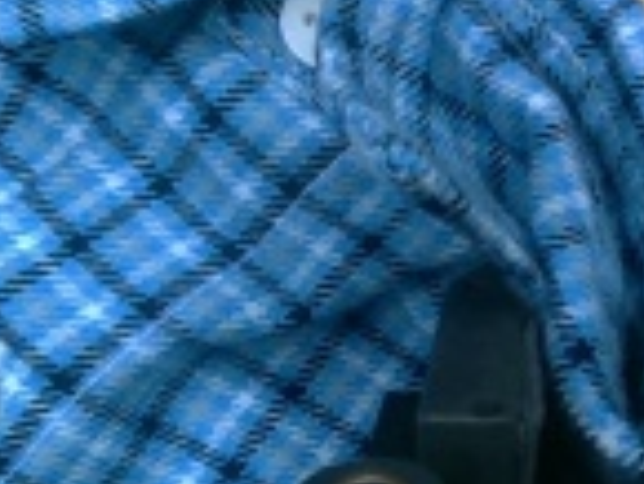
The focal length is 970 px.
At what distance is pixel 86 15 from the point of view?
0.349 feet

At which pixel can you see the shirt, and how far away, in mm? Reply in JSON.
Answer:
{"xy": [37, 184], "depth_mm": 106}

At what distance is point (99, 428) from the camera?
9.6 centimetres

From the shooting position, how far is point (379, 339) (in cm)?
10.0

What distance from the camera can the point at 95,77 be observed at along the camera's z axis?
0.110m

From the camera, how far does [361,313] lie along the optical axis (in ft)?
0.329

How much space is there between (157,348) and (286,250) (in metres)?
0.015

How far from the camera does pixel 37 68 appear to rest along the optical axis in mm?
109

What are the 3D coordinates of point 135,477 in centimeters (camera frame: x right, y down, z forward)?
(-1.7, 2.2, 9.6)

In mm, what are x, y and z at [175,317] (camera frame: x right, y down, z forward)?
(-13, 7, 99)

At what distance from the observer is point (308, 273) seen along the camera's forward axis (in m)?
0.100

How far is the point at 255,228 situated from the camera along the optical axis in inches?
4.00
